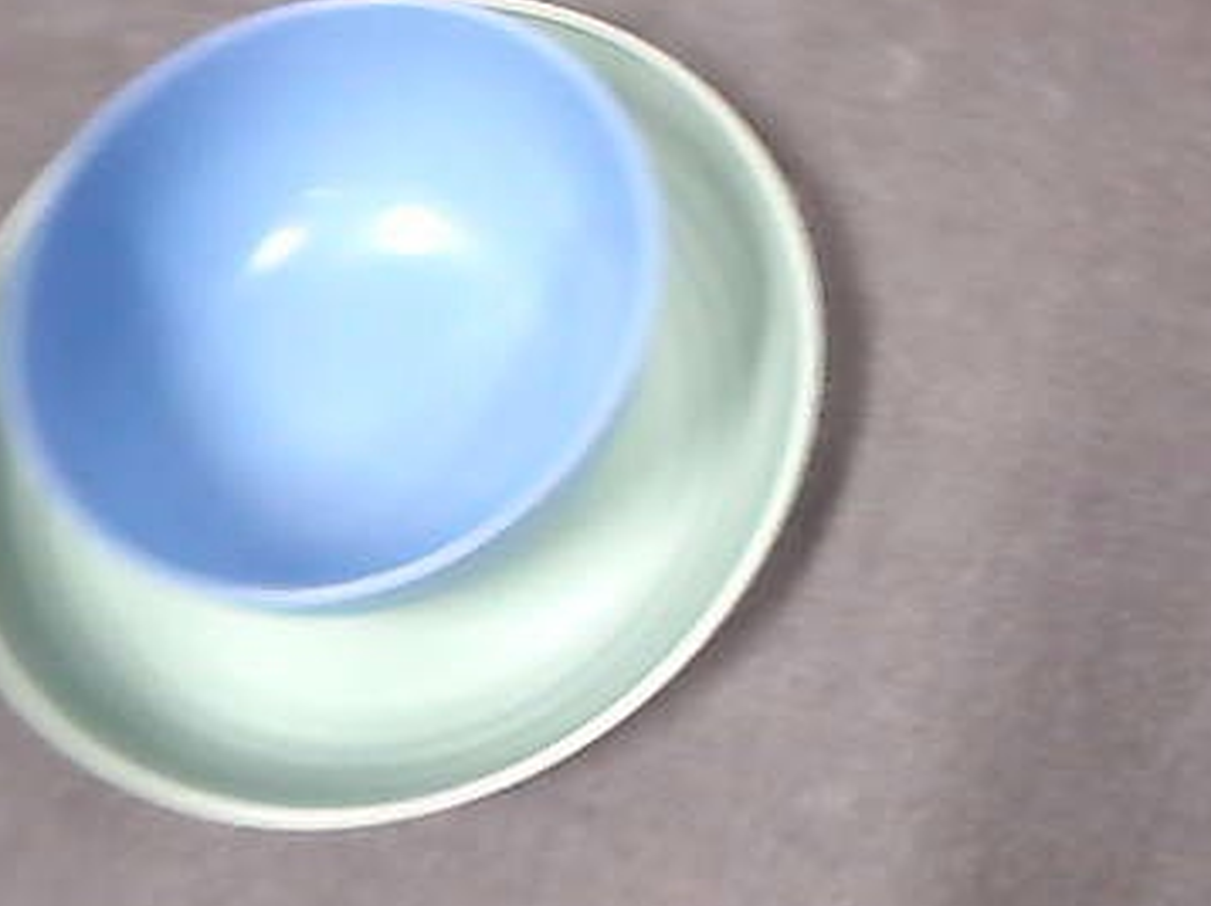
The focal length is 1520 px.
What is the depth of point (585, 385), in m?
0.334
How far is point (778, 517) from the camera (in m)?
0.312
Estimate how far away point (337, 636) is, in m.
0.342
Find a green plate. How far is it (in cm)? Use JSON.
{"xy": [245, 714], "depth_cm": 33.9}
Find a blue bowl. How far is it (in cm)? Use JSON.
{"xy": [327, 303], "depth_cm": 37.2}
